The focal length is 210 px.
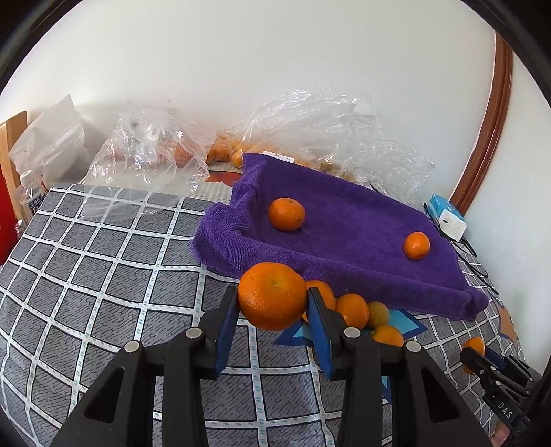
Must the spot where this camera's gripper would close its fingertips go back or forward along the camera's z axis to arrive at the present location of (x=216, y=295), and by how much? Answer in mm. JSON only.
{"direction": "forward", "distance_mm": 32}

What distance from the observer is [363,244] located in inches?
10.14

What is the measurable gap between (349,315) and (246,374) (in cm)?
8.9

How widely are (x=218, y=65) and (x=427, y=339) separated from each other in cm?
55.3

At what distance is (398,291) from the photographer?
0.18 meters

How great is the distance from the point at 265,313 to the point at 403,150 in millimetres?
443

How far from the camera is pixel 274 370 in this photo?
0.412 feet

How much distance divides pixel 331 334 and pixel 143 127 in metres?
0.34

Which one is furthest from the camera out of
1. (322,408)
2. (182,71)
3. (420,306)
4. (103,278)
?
(182,71)

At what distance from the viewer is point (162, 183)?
0.23 meters

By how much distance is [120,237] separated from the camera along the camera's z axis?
171 mm

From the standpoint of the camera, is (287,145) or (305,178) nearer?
(305,178)

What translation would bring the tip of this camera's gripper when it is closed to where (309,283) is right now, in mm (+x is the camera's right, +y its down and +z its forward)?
(29, 1, 34)

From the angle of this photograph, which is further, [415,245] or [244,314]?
[415,245]

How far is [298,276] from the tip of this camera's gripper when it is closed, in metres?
0.02

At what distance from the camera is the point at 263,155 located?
313mm

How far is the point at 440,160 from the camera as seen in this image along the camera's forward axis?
0.45 m

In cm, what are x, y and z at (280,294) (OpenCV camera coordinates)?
(0.4, 2.9, 10.6)

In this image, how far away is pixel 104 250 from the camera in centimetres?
15.5

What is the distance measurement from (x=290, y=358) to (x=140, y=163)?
27.9 centimetres

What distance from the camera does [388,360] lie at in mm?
62

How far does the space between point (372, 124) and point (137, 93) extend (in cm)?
52.9

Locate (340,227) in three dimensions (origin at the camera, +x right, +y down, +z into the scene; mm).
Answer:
(91, -15, 274)

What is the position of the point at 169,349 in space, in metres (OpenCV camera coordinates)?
(-0.038, 0.041, 0.064)

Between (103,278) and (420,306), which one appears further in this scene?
(420,306)

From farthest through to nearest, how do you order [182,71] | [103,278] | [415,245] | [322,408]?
[182,71] → [415,245] → [103,278] → [322,408]

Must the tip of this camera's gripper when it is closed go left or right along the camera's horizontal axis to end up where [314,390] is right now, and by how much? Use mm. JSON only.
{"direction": "right", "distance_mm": 29}
